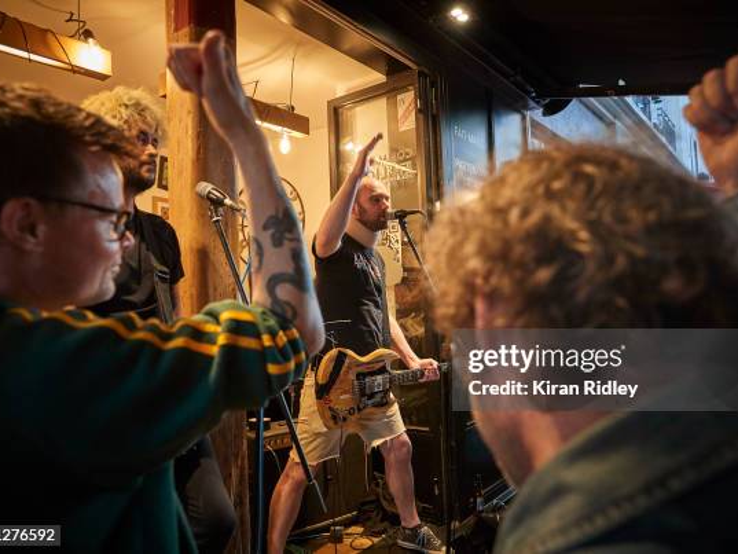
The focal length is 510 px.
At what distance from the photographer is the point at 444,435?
10.7 feet

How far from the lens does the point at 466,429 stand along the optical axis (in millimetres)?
3391

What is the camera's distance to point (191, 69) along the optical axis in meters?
0.81

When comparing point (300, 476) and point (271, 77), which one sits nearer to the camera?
point (300, 476)

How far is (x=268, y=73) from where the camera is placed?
4098 millimetres

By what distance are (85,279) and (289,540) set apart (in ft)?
8.87

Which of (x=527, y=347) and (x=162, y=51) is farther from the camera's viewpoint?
(x=162, y=51)

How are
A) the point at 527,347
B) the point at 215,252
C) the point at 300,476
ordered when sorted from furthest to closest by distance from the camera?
1. the point at 300,476
2. the point at 215,252
3. the point at 527,347

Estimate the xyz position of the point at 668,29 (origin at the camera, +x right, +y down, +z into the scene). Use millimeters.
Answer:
(1594, -1316, 2699)

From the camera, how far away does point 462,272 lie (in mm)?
581

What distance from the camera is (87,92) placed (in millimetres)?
4112

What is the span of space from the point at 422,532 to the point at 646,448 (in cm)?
269

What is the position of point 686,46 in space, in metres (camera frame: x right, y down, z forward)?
(1.78, -1.29, 2.84)

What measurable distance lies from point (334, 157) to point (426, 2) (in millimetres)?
1272

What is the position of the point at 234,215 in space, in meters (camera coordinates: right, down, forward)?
(-0.58, -0.26, 2.20)

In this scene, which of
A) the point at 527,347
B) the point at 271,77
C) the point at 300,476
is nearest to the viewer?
the point at 527,347

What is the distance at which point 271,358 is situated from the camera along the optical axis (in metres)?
0.73

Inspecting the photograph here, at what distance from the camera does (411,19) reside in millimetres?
3195

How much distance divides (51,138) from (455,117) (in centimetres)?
315

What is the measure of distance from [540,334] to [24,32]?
3.28 m

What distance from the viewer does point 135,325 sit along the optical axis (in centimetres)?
71

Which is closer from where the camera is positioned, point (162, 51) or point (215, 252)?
point (215, 252)

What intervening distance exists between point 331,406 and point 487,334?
6.72 feet
